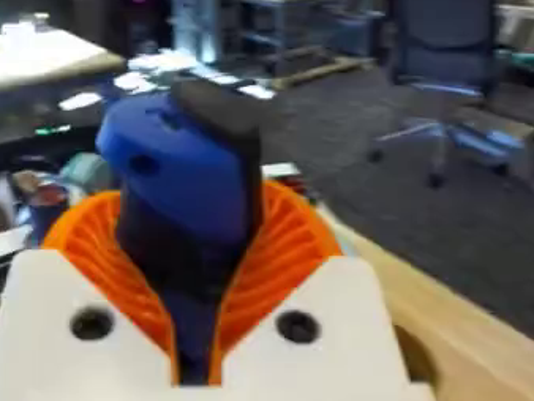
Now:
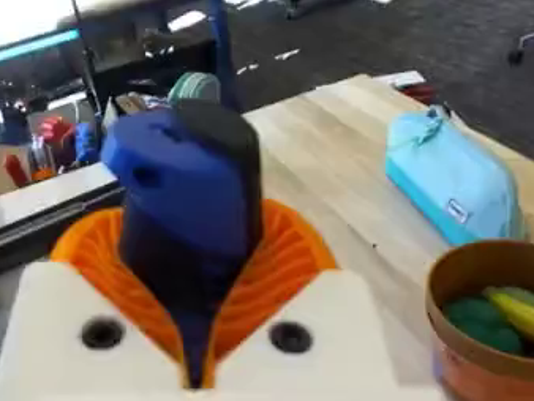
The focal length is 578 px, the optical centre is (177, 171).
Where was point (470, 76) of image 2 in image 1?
[336, 169]
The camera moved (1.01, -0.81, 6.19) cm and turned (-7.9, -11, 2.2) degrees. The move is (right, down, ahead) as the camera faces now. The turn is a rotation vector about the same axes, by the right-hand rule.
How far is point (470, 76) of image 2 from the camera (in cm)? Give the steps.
Match in image 1: (336, 169)
Lens distortion: small
Corrected for the turn = (336, 169) rotated by (7.9, 11, -2.2) degrees = (465, 76)
Disparity in x = 465 − 470 = -5 px, too small to triangulate
Depth ≈ 245.1 cm
